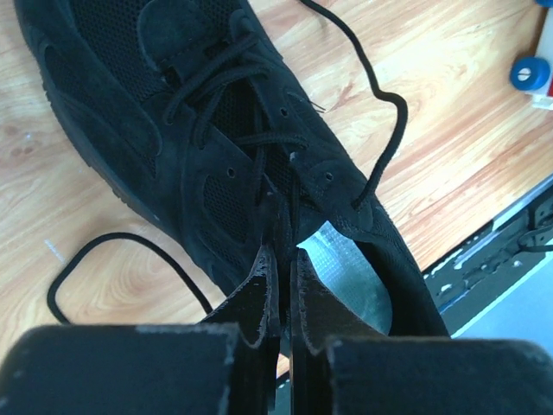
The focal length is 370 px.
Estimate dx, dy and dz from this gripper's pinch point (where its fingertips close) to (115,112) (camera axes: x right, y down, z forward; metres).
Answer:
(-0.068, -0.056, 0.001)

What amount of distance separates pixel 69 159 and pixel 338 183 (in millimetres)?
150

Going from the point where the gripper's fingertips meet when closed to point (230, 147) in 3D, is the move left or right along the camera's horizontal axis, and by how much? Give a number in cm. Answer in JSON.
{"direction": "left", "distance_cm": 2.2}

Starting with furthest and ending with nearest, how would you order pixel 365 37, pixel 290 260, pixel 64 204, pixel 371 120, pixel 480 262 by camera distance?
pixel 480 262
pixel 371 120
pixel 365 37
pixel 64 204
pixel 290 260

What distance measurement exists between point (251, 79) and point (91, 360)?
13.0 centimetres

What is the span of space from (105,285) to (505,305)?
466mm

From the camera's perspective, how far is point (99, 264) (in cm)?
23.3

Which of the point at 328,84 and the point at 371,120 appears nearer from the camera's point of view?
the point at 328,84

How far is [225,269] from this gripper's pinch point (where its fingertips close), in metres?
0.029

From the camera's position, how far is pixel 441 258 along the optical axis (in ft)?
1.246

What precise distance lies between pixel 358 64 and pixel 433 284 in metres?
0.248

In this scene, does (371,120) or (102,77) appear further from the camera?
(371,120)

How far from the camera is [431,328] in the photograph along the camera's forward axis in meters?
0.166

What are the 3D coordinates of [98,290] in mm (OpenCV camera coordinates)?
(-113, 52, 239)

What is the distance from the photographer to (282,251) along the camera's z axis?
0.132m

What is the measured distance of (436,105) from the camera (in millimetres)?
293

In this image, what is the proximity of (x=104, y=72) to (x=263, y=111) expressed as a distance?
0.063m

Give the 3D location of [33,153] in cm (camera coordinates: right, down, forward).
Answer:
(-12.6, -2.8, 19.6)

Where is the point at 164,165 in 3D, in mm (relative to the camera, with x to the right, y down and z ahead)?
(-45, -17, 153)

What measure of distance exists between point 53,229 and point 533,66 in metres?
0.368

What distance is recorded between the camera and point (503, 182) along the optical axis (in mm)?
367

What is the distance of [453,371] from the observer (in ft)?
0.105

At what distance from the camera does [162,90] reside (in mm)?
147

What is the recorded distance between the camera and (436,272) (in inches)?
14.92

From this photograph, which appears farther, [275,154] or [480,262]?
[480,262]

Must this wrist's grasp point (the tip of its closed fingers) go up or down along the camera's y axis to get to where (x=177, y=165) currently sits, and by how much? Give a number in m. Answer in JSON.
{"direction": "up", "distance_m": 0.036}

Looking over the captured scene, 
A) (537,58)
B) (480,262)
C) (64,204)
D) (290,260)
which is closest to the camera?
(290,260)
